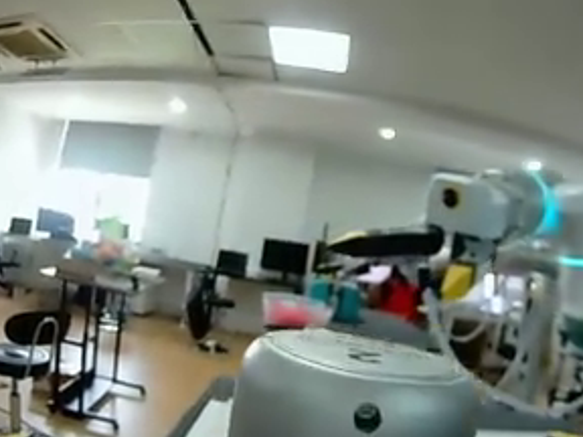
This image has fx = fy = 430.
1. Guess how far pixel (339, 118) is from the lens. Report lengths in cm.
Approximately 440.5 centimeters.
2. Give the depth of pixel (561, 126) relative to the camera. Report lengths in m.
It's 3.489 meters away.
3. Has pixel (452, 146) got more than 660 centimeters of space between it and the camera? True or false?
false
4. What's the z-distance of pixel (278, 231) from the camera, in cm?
About 481.6 centimeters.
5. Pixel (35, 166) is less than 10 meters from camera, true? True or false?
true
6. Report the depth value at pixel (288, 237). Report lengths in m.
It's roughly 4.807 meters from the lens.
